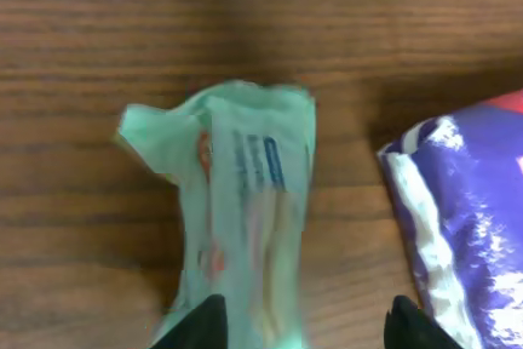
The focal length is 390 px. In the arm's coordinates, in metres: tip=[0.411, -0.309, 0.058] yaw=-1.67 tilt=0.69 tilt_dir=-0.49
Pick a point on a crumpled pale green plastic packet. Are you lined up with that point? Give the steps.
Crumpled pale green plastic packet: pixel (242, 190)
Where the gripper would land if lowered vertically: (280, 306)
Gap right in the picture ≈ -0.011 m
Gap up in the picture ≈ 0.033 m
Picture right, in the arm's axes = (cos(yaw), sin(yaw)) = (cos(-1.67), sin(-1.67)) = (-0.099, -0.995)
Picture up, in the arm's axes = (-sin(yaw), cos(yaw)) = (0.995, -0.099)
Move = gap right × picture right + gap up × picture up = -0.011 × (-0.099, -0.995) + 0.033 × (0.995, -0.099) = (0.034, 0.008) m
New position = tip + move = (0.411, -0.309) + (0.034, 0.008) = (0.445, -0.301) m
Distance to move = √(0.034² + 0.008²) = 0.035 m
Lined up (within 0.02 m)? 0.035 ≥ 0.02, so no
